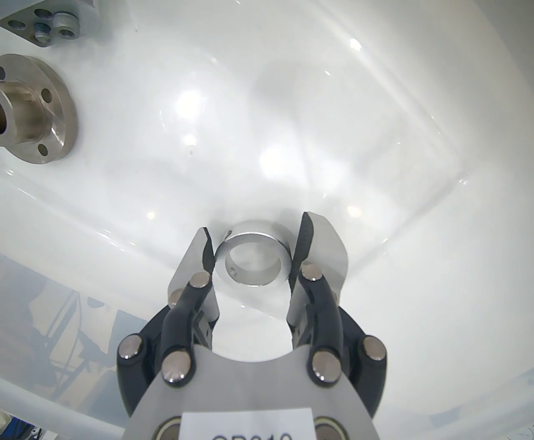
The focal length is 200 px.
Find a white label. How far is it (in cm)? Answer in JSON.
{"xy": [247, 424], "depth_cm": 4.7}
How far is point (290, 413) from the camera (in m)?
0.049
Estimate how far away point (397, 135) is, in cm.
10.2
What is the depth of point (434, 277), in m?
0.145
